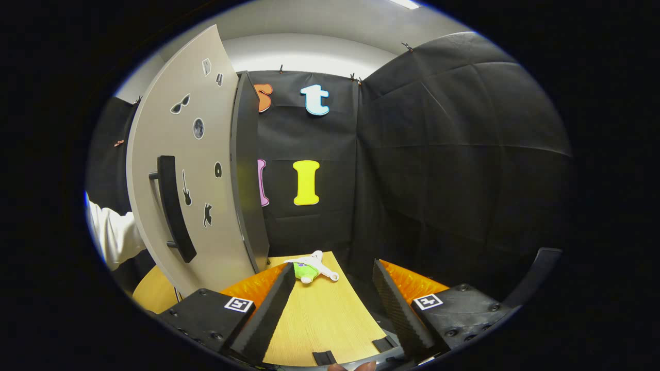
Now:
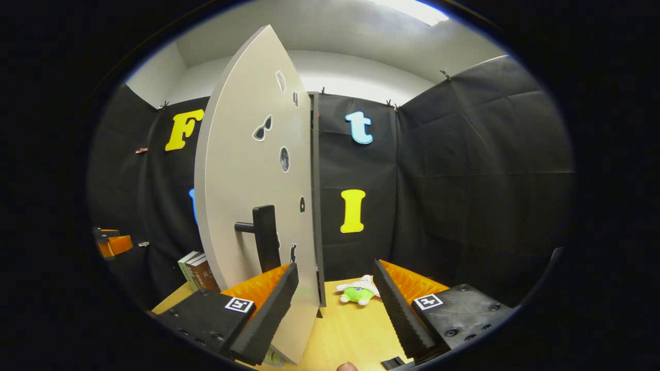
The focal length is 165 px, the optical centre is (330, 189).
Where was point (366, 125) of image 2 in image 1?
[323, 98]
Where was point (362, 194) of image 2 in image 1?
[316, 165]
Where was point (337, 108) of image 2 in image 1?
[294, 83]
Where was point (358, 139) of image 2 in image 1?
[312, 111]
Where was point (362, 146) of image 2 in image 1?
[317, 118]
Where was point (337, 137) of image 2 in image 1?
[292, 110]
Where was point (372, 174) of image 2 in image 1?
[327, 145]
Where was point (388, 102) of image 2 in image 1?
[351, 75]
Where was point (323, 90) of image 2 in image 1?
[281, 68]
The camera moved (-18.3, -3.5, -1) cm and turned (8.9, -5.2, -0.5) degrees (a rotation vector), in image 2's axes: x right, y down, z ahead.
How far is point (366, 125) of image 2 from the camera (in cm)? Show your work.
Match in image 1: (323, 98)
Lens distortion: too large to triangulate
Depth by eye ~ 98.1 cm
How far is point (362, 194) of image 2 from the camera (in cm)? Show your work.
Match in image 1: (316, 165)
Lens distortion: small
Without the rotation = (316, 165) rotated by (-8.9, 5.2, 0.5) degrees = (331, 191)
Disparity in x = 331 - 362 = -31 px
Pixels from centre = 331 - 330 = 1 px
Depth = (focal length * move right - pixels from centre * move ahead) / disparity = (165 * (-18.3) - 1 * (-1)) / (-31) = (-3019.5 - (-1)) / (-31) = -3018.5 / (-31) = 97.4 cm
